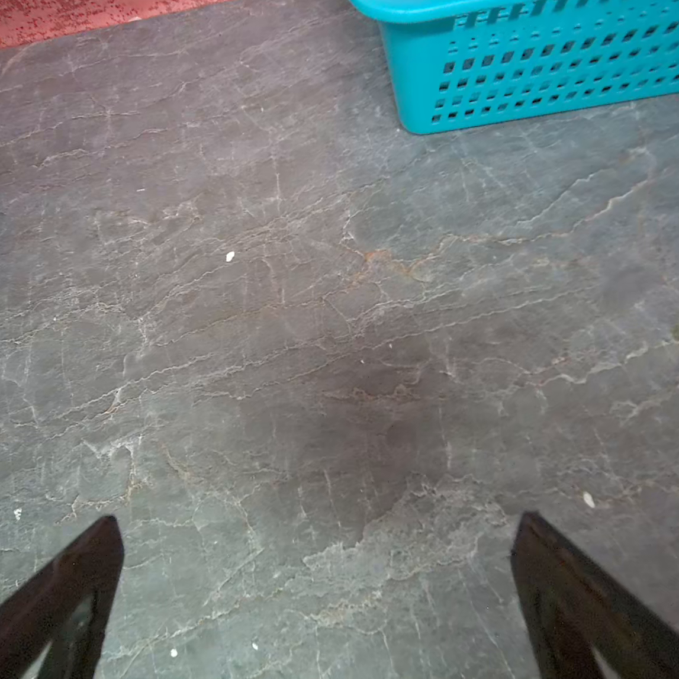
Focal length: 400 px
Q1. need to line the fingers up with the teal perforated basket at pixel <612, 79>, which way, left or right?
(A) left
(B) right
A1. B

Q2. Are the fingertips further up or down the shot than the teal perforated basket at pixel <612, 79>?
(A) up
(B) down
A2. B

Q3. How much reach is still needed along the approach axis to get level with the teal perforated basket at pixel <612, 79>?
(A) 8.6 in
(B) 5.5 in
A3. A

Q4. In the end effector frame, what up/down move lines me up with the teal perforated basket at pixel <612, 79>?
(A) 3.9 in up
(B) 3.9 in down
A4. A

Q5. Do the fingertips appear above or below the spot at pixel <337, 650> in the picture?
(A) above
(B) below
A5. A

